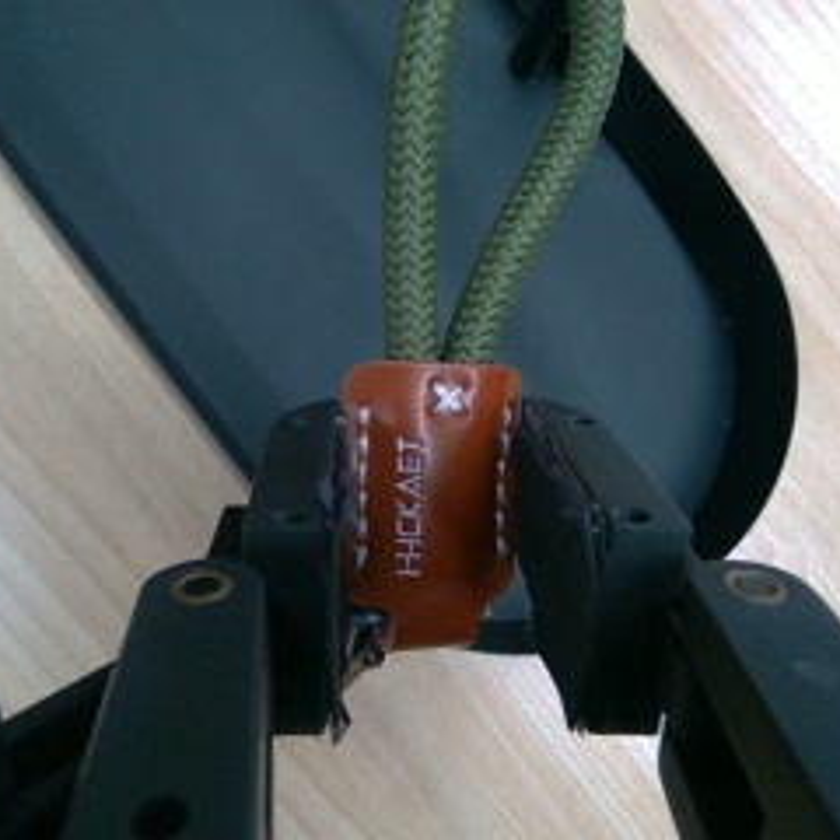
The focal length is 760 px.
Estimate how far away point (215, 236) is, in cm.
22.9
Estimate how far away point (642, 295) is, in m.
0.235
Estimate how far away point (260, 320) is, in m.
0.229
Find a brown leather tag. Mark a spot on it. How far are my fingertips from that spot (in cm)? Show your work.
Where the fingertips would meet: at (426, 463), depth ~ 11.2 cm
Brown leather tag: at (425, 411), depth ~ 8.4 cm
Forward = object depth - fingertip depth = 8.4 - 11.2 = -2.8 cm
Right of the fingertips ~ -0.2 cm
Down from the fingertips ~ -0.7 cm
Total distance = sqrt(forward**2 + right**2 + down**2) = sqrt((-2.8)**2 + (-0.2)**2 + (-0.7)**2) = 2.9 cm
